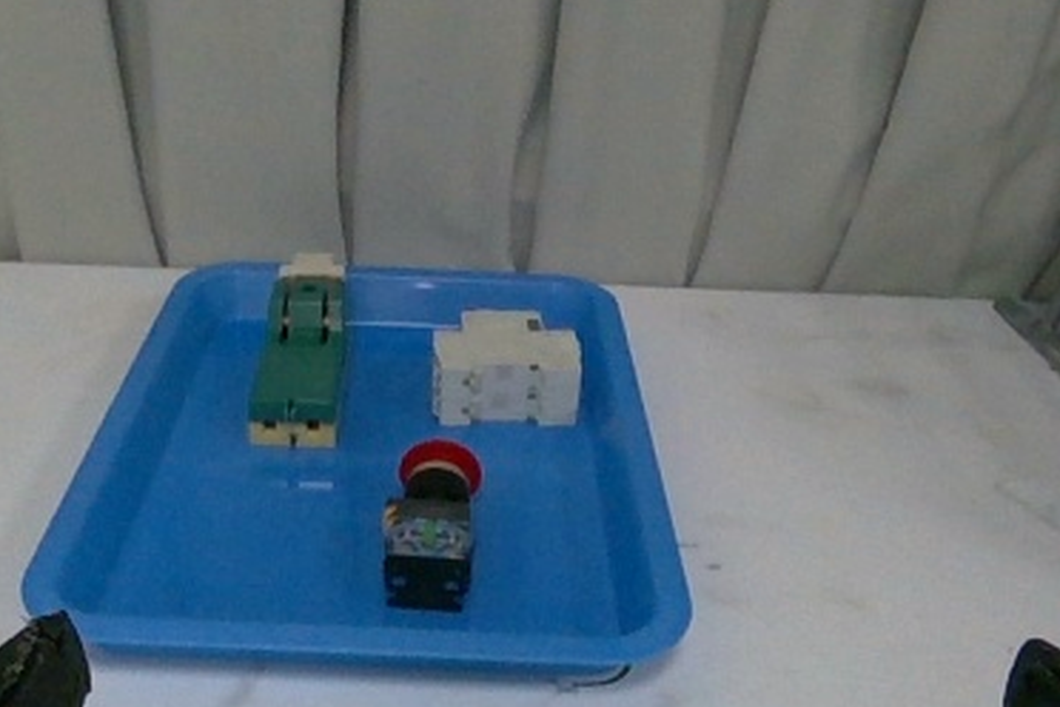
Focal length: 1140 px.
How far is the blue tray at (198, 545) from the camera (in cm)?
52.2
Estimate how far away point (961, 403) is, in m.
0.640
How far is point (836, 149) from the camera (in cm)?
68.1
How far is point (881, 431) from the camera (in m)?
0.615
